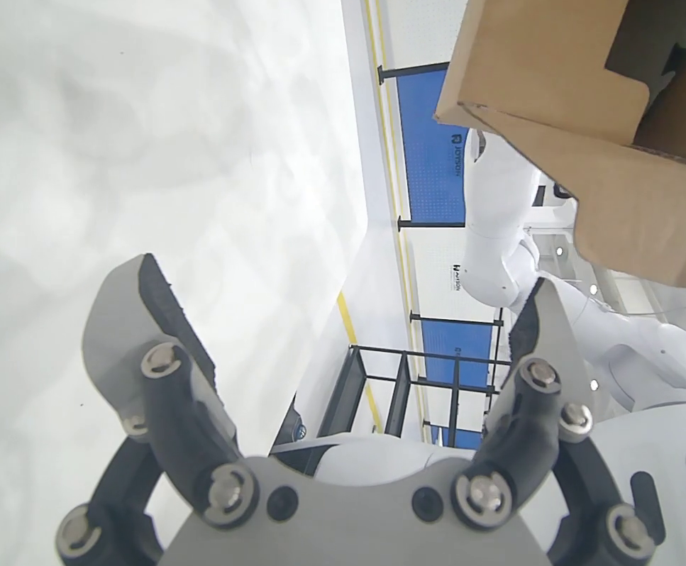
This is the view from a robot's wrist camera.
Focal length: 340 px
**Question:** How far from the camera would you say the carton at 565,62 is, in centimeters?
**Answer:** 8.8 cm.

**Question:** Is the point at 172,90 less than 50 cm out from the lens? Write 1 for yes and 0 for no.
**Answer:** 1

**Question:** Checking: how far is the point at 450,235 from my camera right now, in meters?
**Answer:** 3.469 m.

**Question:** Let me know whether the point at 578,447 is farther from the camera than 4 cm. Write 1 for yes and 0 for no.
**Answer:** 1

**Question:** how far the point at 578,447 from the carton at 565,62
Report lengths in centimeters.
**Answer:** 10.3 cm.

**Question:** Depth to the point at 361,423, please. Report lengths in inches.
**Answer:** 106.0 in.

